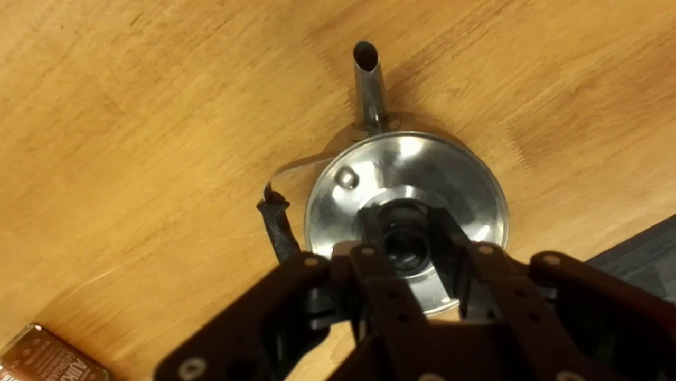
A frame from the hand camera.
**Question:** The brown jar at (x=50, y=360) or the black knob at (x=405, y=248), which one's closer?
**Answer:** Of the black knob at (x=405, y=248) and the brown jar at (x=50, y=360), the camera is closer to the black knob.

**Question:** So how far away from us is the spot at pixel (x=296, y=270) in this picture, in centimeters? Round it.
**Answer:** The spot at pixel (x=296, y=270) appears at a camera distance of 11 centimeters.

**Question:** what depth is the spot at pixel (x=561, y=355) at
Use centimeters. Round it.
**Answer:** Seen from the camera, the spot at pixel (x=561, y=355) lies at a depth of 7 centimeters.

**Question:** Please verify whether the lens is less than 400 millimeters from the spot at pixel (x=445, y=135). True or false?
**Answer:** True.

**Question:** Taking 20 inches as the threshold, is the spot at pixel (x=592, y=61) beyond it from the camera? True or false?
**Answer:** False.

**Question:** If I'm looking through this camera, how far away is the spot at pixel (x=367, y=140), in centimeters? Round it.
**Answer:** The spot at pixel (x=367, y=140) lies at roughly 17 centimeters from the camera.

